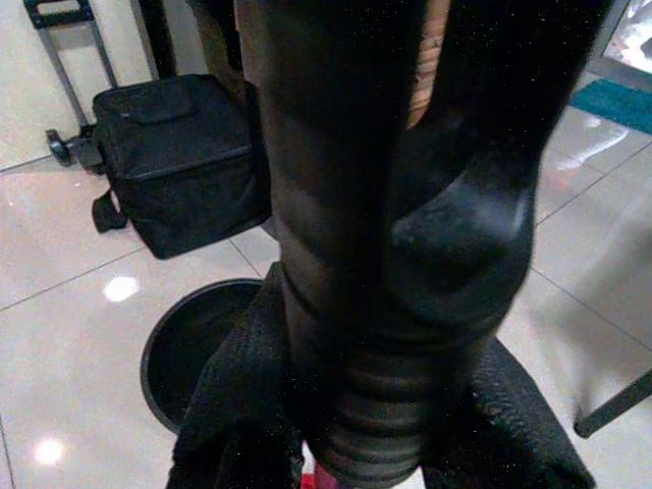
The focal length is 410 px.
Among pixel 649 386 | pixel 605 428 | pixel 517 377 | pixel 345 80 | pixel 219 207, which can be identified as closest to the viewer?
pixel 345 80

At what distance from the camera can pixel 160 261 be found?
3.379 ft

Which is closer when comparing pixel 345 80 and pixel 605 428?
pixel 345 80

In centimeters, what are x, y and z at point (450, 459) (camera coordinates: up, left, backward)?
(-3.4, -1.9, -6.2)

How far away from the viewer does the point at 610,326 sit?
0.937 m

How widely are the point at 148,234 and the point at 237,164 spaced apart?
0.279 metres

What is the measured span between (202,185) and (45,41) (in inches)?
25.87

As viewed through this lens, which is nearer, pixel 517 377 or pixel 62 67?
pixel 517 377

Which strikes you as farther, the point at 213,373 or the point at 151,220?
the point at 151,220

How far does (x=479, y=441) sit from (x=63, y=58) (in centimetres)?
147.1

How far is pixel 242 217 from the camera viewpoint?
1.069m

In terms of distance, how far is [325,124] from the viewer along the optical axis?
1.86 inches

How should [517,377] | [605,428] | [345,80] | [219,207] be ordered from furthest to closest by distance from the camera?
[219,207] > [605,428] > [517,377] > [345,80]

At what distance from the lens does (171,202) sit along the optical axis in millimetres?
933

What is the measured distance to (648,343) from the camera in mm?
910

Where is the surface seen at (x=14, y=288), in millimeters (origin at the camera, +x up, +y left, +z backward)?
(-116, 727, -961)

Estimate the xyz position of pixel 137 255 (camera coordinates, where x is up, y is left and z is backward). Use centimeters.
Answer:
(-4.1, 47.7, -104.1)

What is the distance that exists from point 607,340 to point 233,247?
2.966ft

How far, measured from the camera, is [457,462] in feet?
0.200

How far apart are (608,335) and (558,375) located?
0.178 m

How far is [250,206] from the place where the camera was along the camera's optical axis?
105.6cm

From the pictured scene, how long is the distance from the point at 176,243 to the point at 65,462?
49.0 cm

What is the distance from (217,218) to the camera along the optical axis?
3.371 ft
